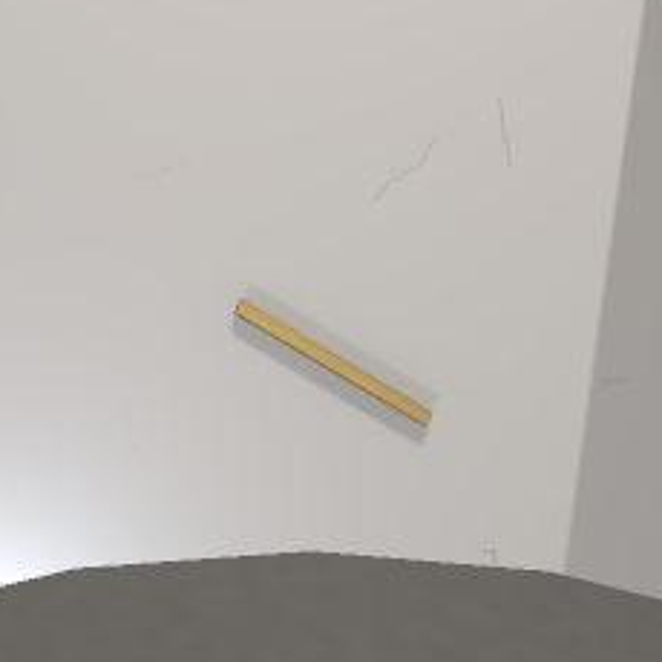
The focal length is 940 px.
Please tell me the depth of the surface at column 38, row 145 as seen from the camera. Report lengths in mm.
189
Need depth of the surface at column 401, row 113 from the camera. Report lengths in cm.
19.3
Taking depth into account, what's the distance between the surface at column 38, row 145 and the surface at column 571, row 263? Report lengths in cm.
11.5
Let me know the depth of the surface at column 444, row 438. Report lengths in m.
0.212
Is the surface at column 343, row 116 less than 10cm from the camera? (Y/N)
N.
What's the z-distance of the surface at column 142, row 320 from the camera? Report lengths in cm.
20.0
